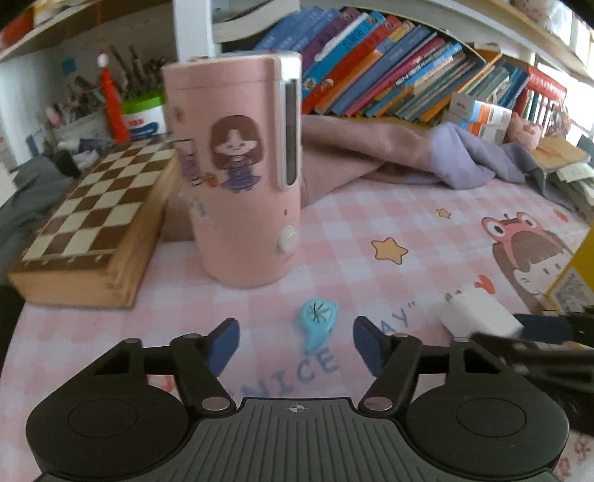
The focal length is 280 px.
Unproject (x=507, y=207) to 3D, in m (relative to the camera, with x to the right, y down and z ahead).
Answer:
(0.309, -0.071, 0.321)

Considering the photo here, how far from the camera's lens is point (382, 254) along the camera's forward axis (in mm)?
243

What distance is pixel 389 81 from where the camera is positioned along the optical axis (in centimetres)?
37.3

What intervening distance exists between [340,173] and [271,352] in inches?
8.48

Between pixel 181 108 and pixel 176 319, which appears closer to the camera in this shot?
pixel 181 108

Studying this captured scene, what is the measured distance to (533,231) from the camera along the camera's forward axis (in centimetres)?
28.4

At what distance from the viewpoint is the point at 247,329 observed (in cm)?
18.8

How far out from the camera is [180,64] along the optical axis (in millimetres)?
109

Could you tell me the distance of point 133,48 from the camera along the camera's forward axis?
0.360 meters

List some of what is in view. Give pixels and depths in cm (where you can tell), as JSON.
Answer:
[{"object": "tall pink cylinder appliance", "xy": [241, 167], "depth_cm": 14.3}, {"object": "cubby", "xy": [148, 32]}, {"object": "wooden chessboard box", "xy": [93, 223], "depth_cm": 19.5}]

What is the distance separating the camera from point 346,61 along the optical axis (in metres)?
0.347

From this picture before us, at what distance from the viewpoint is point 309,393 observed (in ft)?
0.513

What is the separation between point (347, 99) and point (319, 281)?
33.0 centimetres

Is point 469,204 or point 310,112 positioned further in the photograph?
point 310,112

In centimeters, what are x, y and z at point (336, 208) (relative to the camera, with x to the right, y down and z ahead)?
(4.0, -5.1, 29.0)

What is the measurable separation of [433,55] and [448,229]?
1.068 ft

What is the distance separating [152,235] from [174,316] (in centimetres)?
9.0

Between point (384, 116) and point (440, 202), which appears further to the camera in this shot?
point (384, 116)
